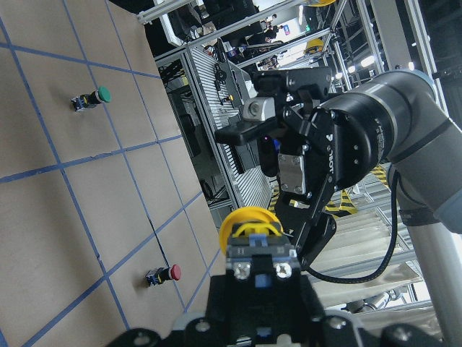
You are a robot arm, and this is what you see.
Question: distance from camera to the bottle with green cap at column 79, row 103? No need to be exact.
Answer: It's about 744 millimetres away.

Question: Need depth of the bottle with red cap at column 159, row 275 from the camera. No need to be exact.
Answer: 801 millimetres from the camera.

